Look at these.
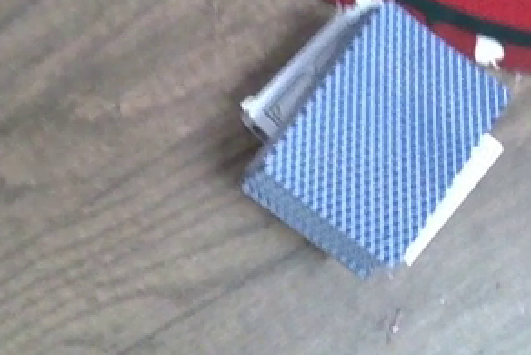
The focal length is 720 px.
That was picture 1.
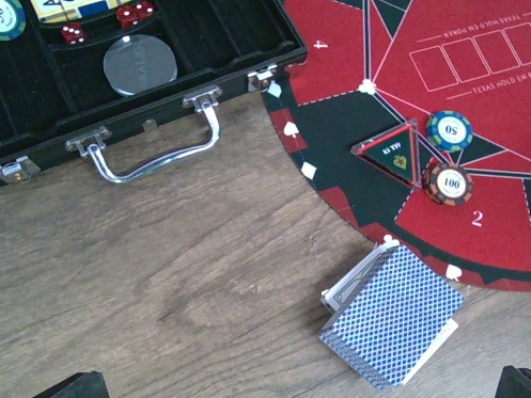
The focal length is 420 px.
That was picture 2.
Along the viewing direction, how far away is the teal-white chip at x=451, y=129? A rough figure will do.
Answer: 0.38 meters
